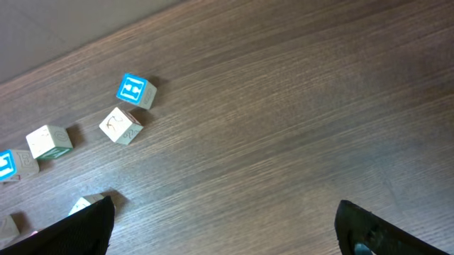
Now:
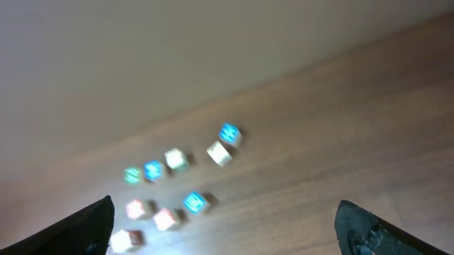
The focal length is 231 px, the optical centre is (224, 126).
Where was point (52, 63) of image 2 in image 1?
out of view
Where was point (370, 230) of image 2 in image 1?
on the gripper
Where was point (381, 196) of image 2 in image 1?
[368, 168]
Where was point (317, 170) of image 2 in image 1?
[278, 137]
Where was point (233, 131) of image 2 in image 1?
[139, 86]
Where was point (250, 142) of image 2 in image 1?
[169, 96]
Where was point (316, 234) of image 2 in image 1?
[279, 235]
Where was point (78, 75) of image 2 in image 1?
out of view
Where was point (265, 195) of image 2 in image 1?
[202, 183]
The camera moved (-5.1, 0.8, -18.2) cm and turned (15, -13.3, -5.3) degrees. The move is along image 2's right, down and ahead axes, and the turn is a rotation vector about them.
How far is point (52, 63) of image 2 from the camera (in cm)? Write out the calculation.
Match in image 1: out of view, so can't triangulate
Depth ≈ 36.5 cm
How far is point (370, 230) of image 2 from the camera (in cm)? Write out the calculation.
Match in image 1: it moves with the camera, so can't triangulate
Depth ≈ 7.2 cm
